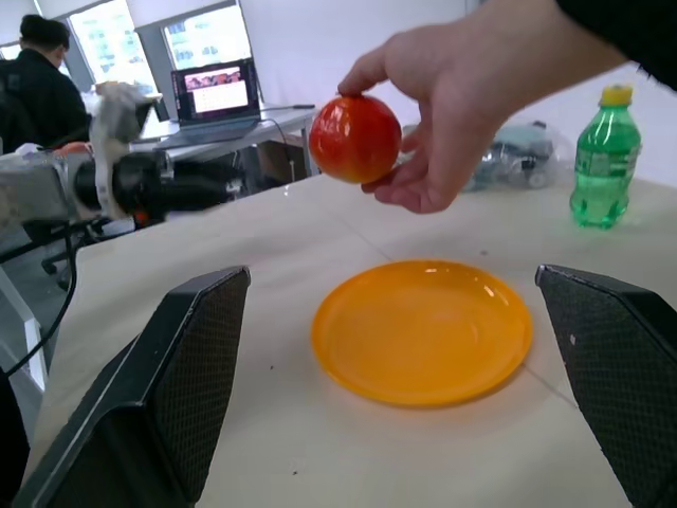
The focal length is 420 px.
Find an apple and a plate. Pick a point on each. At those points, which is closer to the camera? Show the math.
Apple: at (355, 137), depth: about 26.1 cm
Plate: at (422, 329), depth: about 39.4 cm
Depths: 26.1 < 39.4
Closer to the camera: apple
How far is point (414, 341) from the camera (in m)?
0.382
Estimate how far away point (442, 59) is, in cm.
19.8
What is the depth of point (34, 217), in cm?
37.2
